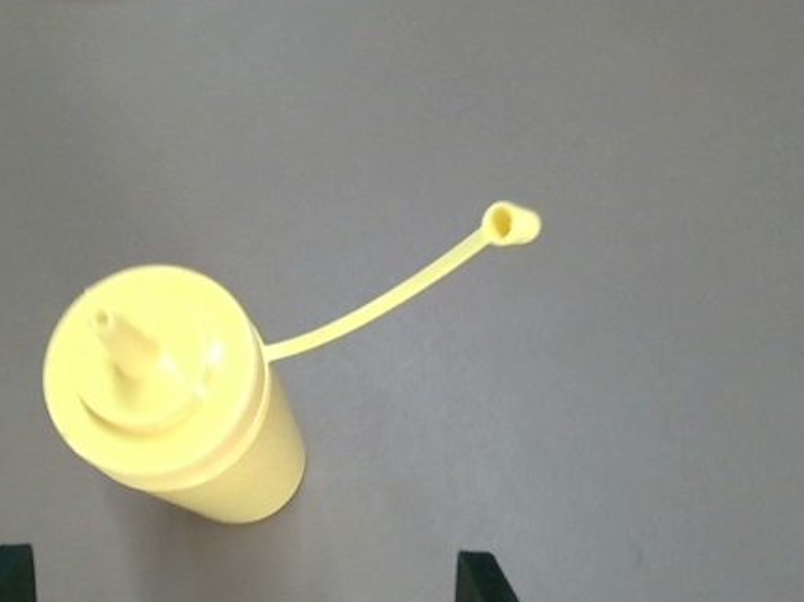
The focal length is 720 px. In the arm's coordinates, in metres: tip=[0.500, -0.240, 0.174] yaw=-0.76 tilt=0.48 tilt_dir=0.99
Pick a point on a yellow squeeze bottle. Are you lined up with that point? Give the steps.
Yellow squeeze bottle: at (165, 395)
Where the gripper would land: (310, 571)
Error right in the picture ~ -0.024 m
Error up in the picture ~ 0.042 m
Picture right, in the arm's axes = (cos(yaw), sin(yaw)) = (cos(-0.76), sin(-0.76)) = (0.725, -0.689)
Picture up, in the arm's axes = (-sin(yaw), cos(yaw)) = (0.689, 0.725)
Move = error right * picture right + error up * picture up = -0.024 * (0.725, -0.689) + 0.042 * (0.689, 0.725) = (0.012, 0.047) m
Target = tip + move = (0.500, -0.240) + (0.012, 0.047) = (0.512, -0.193) m
Distance to move = sqrt(0.012**2 + 0.047**2) = 0.049 m
Lined up (within 0.02 m)? 0.049 >= 0.02, so no
